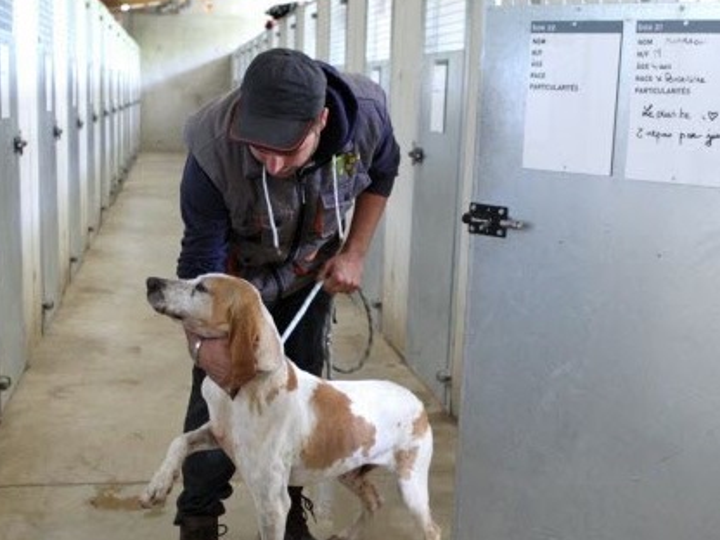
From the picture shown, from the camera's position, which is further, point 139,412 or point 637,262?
point 139,412

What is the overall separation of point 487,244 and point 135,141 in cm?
1525

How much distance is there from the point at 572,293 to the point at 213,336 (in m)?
0.79

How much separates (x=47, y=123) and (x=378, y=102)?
3197 millimetres

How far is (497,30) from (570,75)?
0.20m

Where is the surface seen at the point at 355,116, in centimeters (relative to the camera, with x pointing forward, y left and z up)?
(233, 1, 37)

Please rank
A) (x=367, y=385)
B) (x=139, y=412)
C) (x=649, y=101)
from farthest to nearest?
1. (x=139, y=412)
2. (x=367, y=385)
3. (x=649, y=101)

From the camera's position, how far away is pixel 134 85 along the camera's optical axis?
15.7m

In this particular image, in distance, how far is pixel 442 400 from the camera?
3981 millimetres

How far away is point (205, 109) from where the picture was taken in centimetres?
237

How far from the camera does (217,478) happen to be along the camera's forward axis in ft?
7.87

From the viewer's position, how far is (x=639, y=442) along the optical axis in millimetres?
1943

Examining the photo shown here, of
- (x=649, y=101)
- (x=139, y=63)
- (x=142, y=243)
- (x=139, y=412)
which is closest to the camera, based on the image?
(x=649, y=101)

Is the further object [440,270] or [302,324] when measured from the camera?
[440,270]

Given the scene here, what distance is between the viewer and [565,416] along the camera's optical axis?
204 centimetres

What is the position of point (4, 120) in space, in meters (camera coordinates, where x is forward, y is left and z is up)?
(3.87, 1.42, 0.60)

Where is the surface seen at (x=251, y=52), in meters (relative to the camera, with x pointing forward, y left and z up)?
(15.53, 1.74, 3.50)

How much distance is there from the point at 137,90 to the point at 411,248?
13385 mm

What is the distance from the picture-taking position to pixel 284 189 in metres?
2.31

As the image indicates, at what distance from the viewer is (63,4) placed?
5988mm

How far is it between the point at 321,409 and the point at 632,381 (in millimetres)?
720

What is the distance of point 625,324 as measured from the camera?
1.94 metres

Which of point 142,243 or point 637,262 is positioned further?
point 142,243
